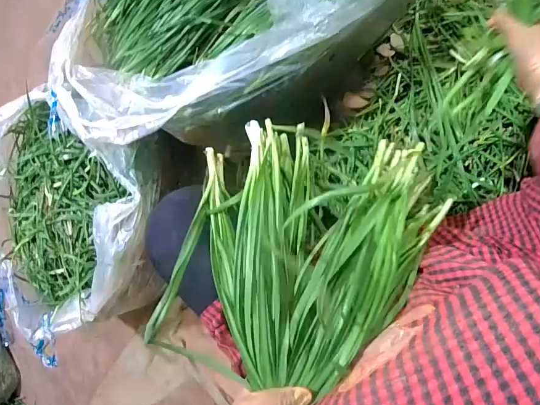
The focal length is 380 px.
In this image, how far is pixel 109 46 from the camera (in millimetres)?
622

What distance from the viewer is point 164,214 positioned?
1.387ft

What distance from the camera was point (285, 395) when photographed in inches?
12.33

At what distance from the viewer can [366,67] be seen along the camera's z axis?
26.14 inches

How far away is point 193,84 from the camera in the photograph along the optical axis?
51.1cm

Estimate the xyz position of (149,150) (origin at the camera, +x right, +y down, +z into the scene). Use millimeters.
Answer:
(-213, -94, 640)

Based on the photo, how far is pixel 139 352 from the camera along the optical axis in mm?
969

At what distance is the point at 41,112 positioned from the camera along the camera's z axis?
2.435ft

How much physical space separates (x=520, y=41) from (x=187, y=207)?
1.320ft

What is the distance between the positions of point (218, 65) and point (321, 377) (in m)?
0.41

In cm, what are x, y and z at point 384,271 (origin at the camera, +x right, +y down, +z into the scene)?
(10.4, 6.2, 33.1)

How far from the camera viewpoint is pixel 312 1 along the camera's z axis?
43.0 cm

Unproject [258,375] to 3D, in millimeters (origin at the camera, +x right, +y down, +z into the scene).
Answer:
(-16, 161, 331)

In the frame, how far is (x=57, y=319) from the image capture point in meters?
0.62
